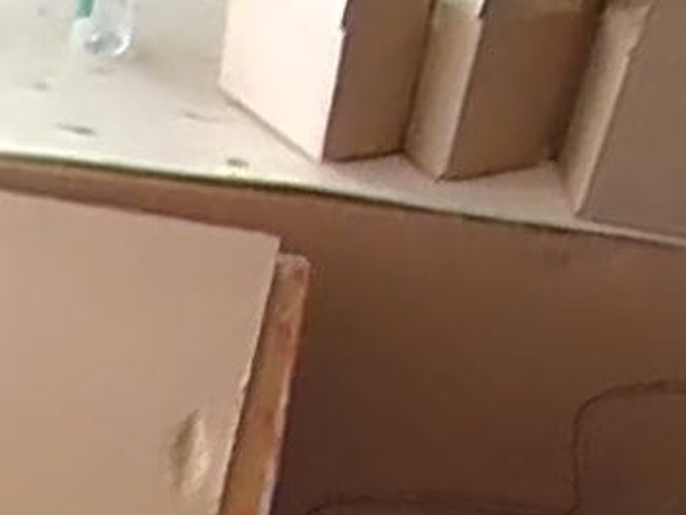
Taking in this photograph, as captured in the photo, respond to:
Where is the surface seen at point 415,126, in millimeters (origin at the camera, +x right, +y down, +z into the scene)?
(69, -130, 1269)

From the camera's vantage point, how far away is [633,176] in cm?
133.8

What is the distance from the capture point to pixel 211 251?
1.055 m

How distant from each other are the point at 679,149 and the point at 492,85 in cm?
19.5

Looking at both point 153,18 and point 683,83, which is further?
point 153,18

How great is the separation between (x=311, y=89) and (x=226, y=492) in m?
0.514

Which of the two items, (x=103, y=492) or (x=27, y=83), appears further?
(x=27, y=83)

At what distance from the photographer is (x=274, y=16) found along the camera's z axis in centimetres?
126.1

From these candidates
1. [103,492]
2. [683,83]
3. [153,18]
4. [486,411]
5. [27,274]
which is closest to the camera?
[103,492]

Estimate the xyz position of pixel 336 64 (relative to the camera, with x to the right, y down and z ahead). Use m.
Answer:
(-0.008, -0.181, 1.189)

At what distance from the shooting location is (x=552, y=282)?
1217 millimetres

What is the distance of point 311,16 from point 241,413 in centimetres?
48.1

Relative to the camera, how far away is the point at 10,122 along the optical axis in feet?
3.973

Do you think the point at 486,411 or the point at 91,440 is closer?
the point at 91,440

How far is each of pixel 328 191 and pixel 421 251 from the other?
109mm

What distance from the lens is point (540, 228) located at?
3.906 feet

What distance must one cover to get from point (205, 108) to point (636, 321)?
19.26 inches

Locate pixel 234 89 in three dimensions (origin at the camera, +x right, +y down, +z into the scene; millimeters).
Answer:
(-117, -179, 1331)

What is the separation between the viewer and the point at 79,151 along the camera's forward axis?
3.867 feet

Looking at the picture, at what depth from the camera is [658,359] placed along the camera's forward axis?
1.267 metres

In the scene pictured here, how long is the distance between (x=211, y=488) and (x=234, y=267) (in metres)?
0.284

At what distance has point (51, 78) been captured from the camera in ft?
4.244

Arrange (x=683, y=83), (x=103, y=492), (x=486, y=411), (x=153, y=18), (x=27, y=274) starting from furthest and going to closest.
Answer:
(x=153, y=18) > (x=486, y=411) > (x=683, y=83) > (x=27, y=274) > (x=103, y=492)
